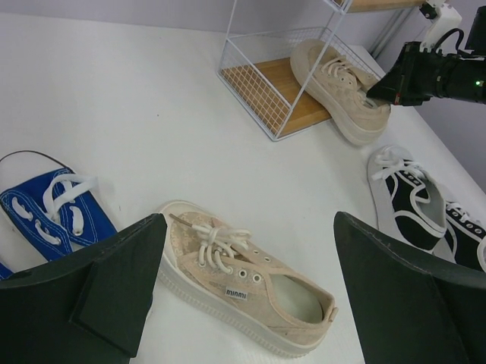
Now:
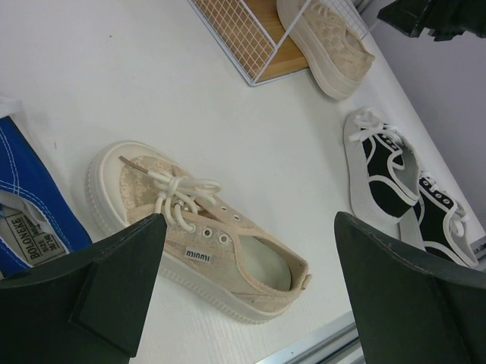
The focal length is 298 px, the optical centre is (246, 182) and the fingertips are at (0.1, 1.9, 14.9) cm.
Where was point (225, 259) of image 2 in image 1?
[259, 296]
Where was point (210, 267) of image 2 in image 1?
[247, 304]
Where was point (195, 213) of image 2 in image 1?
[232, 257]
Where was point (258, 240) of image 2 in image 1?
[289, 279]
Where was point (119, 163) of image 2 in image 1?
[169, 219]
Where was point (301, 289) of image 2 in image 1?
[329, 321]
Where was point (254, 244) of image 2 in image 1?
[285, 282]
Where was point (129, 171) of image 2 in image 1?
[177, 226]
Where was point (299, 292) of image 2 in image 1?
[328, 324]
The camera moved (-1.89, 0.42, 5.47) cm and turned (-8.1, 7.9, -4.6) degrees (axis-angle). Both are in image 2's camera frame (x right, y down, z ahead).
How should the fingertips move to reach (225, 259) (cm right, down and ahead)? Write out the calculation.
In image 1: (259, 296)
Lens distortion: small
Without the rotation = (259, 296) rotated by (8.1, -7.9, 4.6) degrees = (211, 249)
Shift in x = 211 − 225 = -14 px
Pixels from centre = 211 − 246 = -35 px
Depth = (focal length × move right − pixels from centre × move ahead) / shift = (298 × (-1.89) − (-35) × 5.47) / (-14) = (-563.22 − (-191.45)) / (-14) = -371.77 / (-14) = 26.6 cm
Right of the camera = (x − centre x) × depth / focal length = (225 − 246) × 26.6 / 298 = -1.9 cm
Down from the camera = (y − centre y) × depth / focal length = (259 − 182) × 26.6 / 298 = 6.9 cm
Offset = (right, down, depth) − fingertips = (-1.9, 6.9, 26.6) − (0.1, 1.9, 14.9) = (-2.0, 5.0, 11.7) cm
Would closing now pinch that exact spot? no
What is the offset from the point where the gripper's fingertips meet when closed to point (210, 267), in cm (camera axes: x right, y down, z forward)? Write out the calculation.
In image 1: (247, 304)
Lens distortion: small, but the parallax is too slight for a reliable depth
Estimated depth ≈ 26.5 cm
Right of the camera = (x − centre x) × depth / focal length = (210 − 246) × 26.5 / 298 = -3.2 cm
Down from the camera = (y − centre y) × depth / focal length = (267 − 182) × 26.5 / 298 = 7.6 cm
Offset = (right, down, depth) − fingertips = (-3.2, 7.6, 26.5) − (0.1, 1.9, 14.9) = (-3.3, 5.7, 11.6) cm
Would closing now pinch that exact spot? no
